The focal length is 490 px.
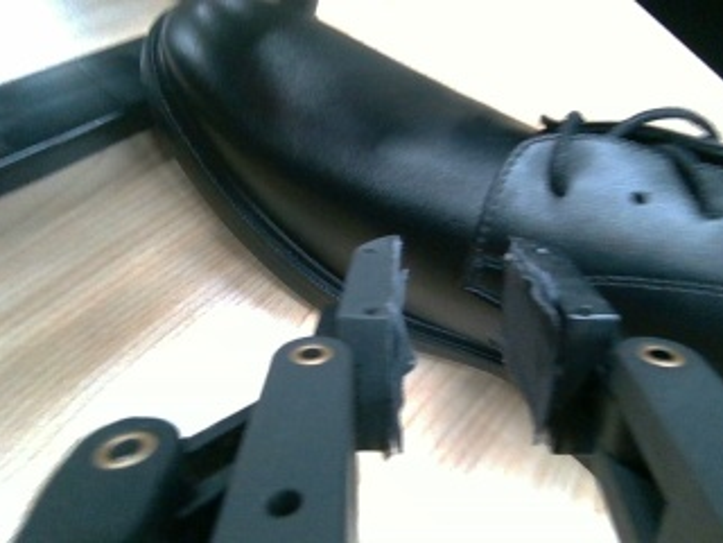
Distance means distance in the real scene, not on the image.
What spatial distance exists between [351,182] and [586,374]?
87mm

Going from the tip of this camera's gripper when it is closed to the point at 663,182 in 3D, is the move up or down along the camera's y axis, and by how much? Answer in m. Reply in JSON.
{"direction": "up", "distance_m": 0.023}

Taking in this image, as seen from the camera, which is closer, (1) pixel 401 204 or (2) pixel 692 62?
(1) pixel 401 204

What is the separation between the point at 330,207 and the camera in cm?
14.7

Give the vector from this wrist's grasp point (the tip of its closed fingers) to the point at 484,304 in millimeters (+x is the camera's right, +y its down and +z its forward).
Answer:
(14, 7, 20)

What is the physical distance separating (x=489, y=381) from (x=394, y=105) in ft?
0.344

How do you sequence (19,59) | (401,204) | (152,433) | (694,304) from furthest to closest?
(19,59) → (401,204) → (694,304) → (152,433)

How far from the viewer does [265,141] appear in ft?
0.510

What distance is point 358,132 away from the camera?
0.487ft

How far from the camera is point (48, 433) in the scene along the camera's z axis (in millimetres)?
138

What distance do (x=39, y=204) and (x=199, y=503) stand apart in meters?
0.140

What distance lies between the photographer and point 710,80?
34.9cm

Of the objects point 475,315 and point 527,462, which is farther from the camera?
point 527,462

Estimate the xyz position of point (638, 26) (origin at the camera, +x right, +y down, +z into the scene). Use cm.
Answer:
(20.8, -18.5, 34.9)

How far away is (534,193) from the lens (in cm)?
11.6

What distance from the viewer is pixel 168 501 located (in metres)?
0.057

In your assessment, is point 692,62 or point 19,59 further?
point 692,62

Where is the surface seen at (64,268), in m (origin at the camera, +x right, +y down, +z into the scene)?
(-0.091, -0.001, 0.158)

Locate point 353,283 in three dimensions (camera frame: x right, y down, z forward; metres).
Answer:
(-0.001, 0.002, 0.088)

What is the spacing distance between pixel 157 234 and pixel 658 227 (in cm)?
15.1

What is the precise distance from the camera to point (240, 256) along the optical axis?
17.6 cm

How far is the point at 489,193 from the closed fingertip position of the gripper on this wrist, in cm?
3.0

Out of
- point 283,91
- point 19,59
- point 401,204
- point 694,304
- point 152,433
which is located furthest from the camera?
point 19,59

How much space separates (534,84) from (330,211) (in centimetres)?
19.0

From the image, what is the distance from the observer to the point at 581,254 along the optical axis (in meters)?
0.105

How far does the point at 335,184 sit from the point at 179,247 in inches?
2.46

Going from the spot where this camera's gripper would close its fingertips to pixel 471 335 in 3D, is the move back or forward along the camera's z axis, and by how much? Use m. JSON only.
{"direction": "forward", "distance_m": 0.041}
